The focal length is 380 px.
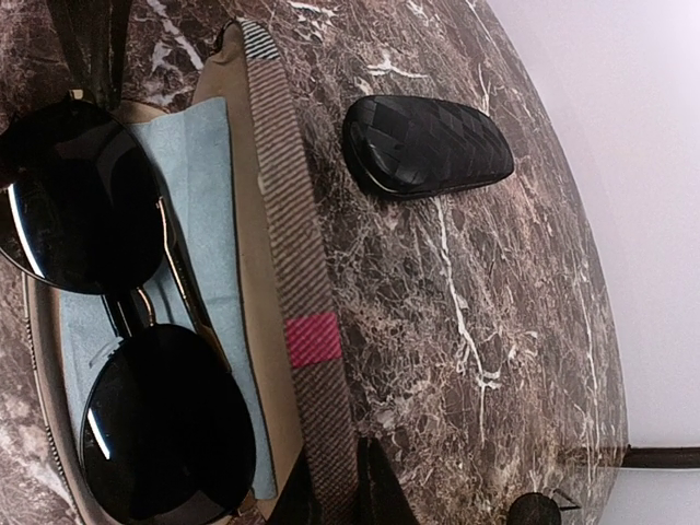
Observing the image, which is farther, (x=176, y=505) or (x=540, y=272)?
(x=540, y=272)

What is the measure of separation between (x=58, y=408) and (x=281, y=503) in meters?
0.088

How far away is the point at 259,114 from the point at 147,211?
54mm

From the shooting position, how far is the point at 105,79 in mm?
88

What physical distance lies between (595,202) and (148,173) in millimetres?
569

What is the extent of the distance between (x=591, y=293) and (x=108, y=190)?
0.511 meters

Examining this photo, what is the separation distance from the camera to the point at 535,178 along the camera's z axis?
1.185 ft

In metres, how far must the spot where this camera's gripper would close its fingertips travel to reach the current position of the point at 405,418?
0.110

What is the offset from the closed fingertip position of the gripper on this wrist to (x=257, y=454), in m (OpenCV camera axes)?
(-0.026, 0.007, 0.011)

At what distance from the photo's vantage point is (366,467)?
7.4cm

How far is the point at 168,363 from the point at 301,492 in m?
0.054

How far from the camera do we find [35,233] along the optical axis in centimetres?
7.8

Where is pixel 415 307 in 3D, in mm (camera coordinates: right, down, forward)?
(43, 25, 212)

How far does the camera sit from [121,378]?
8.8 cm

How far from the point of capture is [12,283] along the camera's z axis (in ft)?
0.329

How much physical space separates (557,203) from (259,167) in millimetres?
422

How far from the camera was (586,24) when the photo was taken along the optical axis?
1.226 ft

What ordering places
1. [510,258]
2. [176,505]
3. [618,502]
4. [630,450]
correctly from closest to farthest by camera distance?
[176,505]
[510,258]
[618,502]
[630,450]

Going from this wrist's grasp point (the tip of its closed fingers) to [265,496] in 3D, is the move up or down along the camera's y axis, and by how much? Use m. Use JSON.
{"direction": "down", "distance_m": 0.022}

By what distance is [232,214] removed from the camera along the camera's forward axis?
0.360ft

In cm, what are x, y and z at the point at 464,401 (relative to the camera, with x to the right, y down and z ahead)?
(8.1, 9.0, 22.3)

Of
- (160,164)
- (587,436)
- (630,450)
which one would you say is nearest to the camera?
(160,164)

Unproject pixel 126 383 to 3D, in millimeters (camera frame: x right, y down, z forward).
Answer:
(-59, 33, 89)

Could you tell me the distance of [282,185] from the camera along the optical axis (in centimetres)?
7.1

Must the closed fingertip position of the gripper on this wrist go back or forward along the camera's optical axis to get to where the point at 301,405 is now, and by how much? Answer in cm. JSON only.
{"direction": "back", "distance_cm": 2.8}

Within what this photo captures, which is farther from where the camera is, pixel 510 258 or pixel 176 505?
pixel 510 258

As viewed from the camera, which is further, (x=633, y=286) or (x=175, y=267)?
(x=633, y=286)
